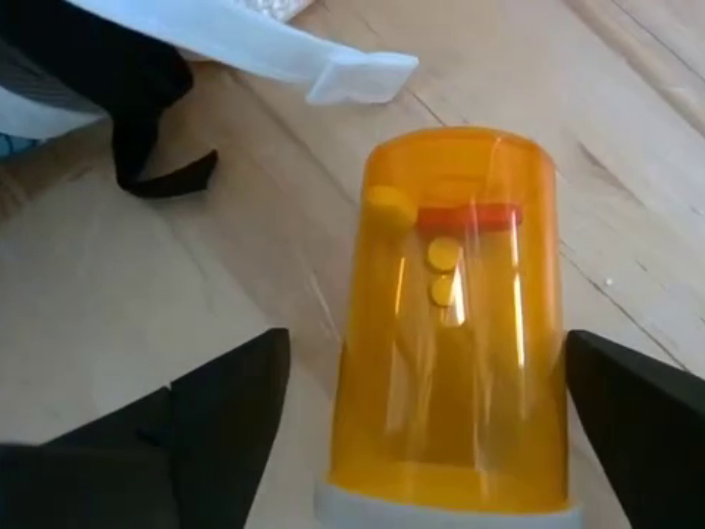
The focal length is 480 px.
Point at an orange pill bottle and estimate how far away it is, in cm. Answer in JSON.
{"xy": [457, 324], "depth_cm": 9.0}
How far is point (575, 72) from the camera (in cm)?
12.2
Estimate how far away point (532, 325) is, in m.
0.093
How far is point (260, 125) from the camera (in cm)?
12.3
